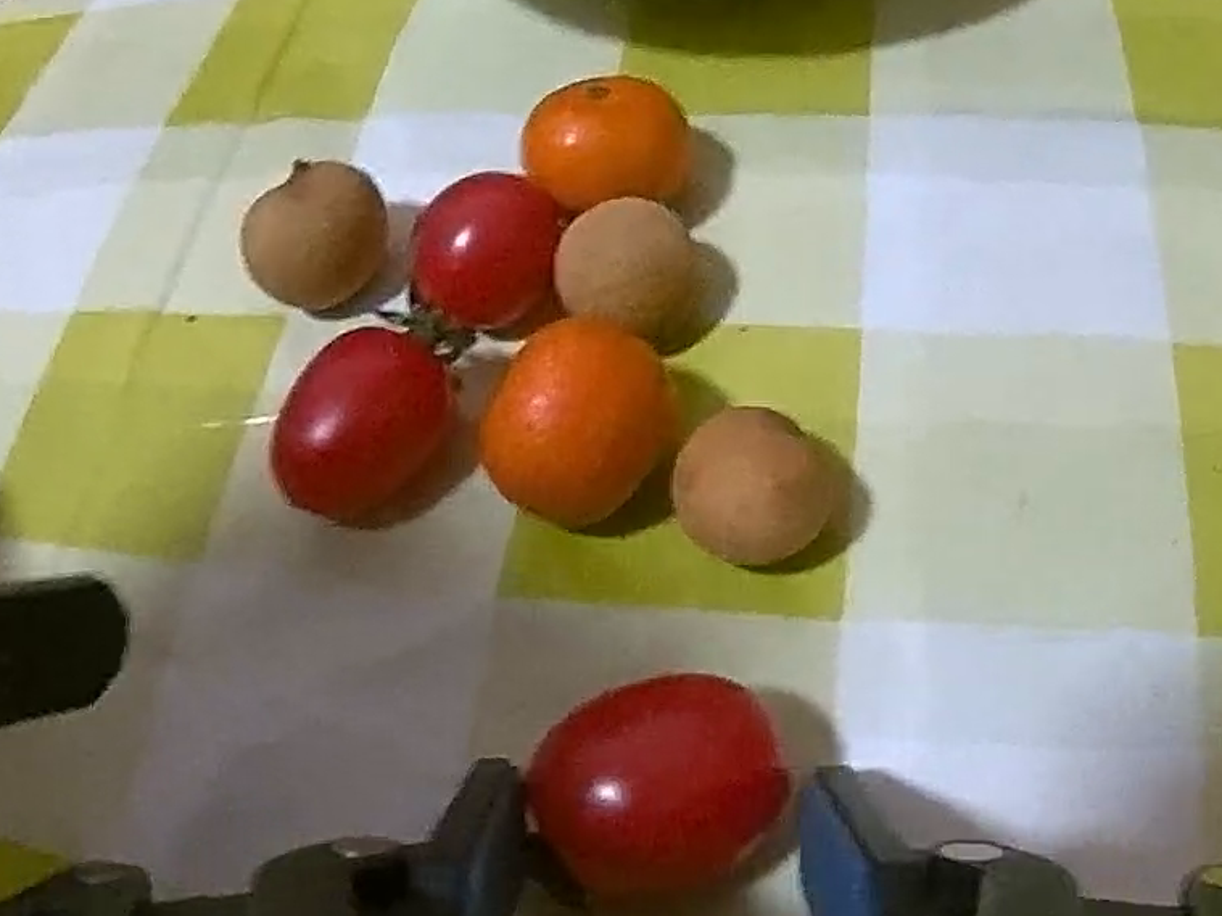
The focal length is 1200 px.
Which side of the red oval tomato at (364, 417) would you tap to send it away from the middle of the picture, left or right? right
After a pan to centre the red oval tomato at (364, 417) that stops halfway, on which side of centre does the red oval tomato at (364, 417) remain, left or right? left
